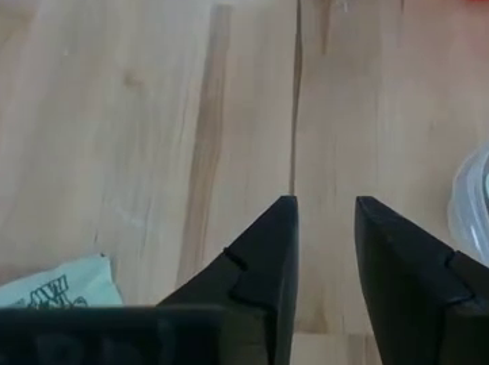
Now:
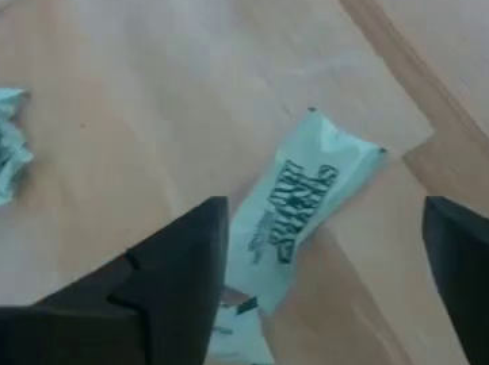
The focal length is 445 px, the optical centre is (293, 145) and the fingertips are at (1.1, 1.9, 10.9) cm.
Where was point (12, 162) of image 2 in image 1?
out of view
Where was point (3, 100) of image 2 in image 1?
out of view
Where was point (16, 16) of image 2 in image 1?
out of view
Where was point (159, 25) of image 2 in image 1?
[69, 107]
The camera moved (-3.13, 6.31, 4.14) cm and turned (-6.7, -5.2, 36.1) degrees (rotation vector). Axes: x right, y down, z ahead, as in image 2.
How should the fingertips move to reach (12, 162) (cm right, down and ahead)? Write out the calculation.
In image 1: out of view, so can't triangulate
Estimated depth ~ 16.0 cm
Right of the camera = (x - centre x) * depth / focal length = (12 - 293) * 16.0 / 445 = -10.1 cm
Down from the camera = (y - centre y) * depth / focal length = (162 - 145) * 16.0 / 445 = 0.6 cm
Offset = (right, down, depth) - fingertips = (-10.1, 0.6, 16.0) - (1.1, 1.9, 10.9) = (-11.2, -1.3, 5.1) cm
Between the fingers? no
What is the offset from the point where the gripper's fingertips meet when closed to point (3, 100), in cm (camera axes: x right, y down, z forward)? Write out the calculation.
In image 1: out of view, so can't triangulate
Estimated depth ~ 16.8 cm
Right of the camera ~ -11.1 cm
Down from the camera ~ -1.7 cm
Offset = (right, down, depth) - fingertips = (-11.1, -1.7, 16.8) - (1.1, 1.9, 10.9) = (-12.2, -3.6, 5.9) cm
Between the fingers? no
